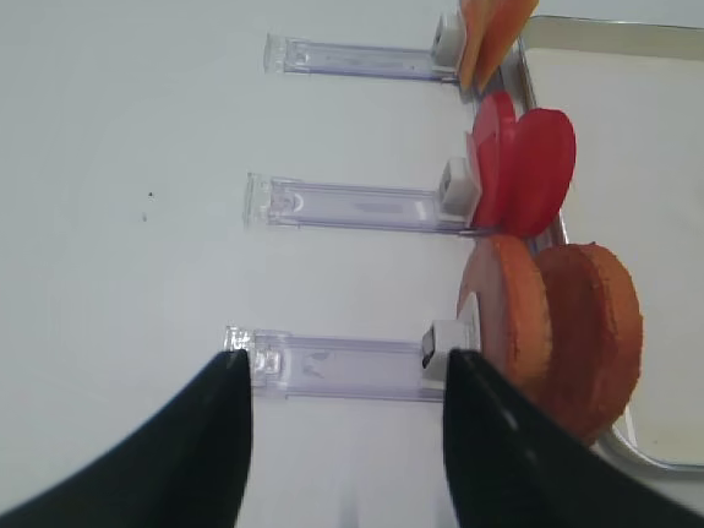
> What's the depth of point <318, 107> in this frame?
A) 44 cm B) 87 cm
A
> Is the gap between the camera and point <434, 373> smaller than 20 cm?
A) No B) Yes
A
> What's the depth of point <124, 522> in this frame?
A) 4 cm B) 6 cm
B
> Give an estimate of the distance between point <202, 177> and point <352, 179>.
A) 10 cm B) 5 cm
A
